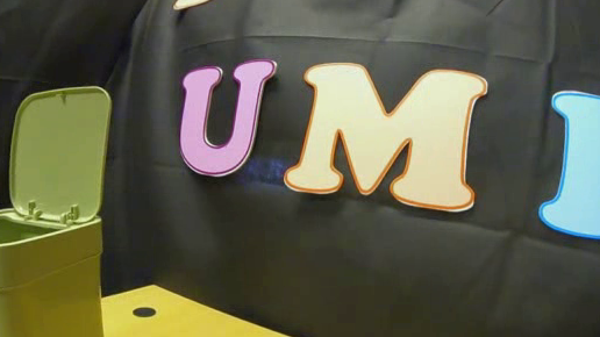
The camera is separated from the spot at [526, 35] by 61.4 cm.
The camera is separated from the spot at [141, 121] by 99.3 cm.
The camera is separated from the spot at [199, 287] by 85.6 cm.
The camera is separated from the spot at [529, 305] by 51.5 cm.
The camera is separated from the spot at [336, 200] by 71.3 cm.
The camera is separated from the spot at [152, 37] by 101.7 cm.
